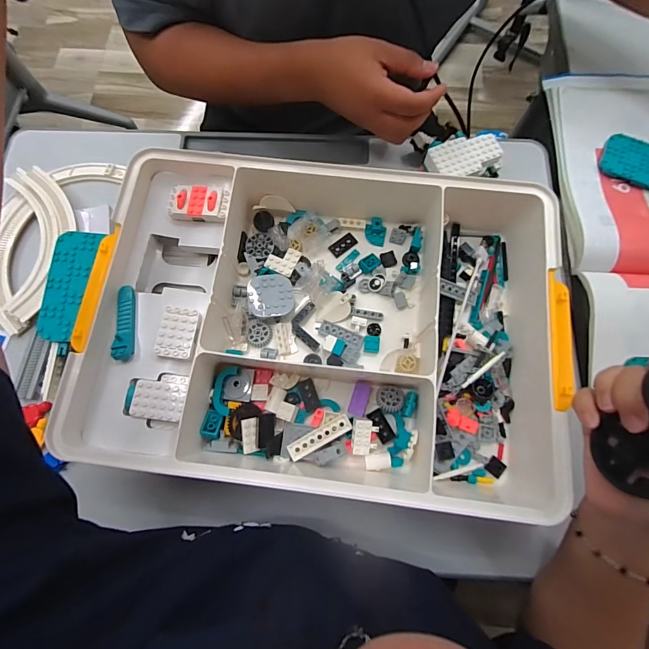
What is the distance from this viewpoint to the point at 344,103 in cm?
40.1

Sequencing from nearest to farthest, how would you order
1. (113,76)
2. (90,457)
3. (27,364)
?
(90,457), (27,364), (113,76)

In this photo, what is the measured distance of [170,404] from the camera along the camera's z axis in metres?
0.314

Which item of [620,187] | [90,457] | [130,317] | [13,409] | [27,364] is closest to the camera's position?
[13,409]

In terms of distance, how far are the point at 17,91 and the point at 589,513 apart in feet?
5.109

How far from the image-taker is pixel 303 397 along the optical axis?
37.1 centimetres

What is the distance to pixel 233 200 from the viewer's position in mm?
364

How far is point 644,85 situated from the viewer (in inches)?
18.45

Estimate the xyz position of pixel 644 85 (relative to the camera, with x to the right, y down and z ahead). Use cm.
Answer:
(41.1, -30.8, 46.8)

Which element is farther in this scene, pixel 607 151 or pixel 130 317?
pixel 607 151

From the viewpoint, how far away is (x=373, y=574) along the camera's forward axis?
0.942 ft

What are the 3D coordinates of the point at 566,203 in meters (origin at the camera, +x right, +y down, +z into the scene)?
(0.289, -0.144, 0.434)

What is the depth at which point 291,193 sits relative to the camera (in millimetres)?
428

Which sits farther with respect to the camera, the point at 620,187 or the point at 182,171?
the point at 620,187

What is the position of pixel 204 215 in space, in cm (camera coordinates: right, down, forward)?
(-12.1, -10.9, 36.5)

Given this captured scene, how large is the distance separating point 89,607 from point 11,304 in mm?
360

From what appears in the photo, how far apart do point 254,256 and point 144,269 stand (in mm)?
111

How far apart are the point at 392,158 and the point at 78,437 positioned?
0.458 metres

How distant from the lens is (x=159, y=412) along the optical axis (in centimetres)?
31.3

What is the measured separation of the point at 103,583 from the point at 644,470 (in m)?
0.324

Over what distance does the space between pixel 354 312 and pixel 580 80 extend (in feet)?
1.442

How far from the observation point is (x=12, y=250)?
1.393 feet

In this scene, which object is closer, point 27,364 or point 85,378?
point 85,378
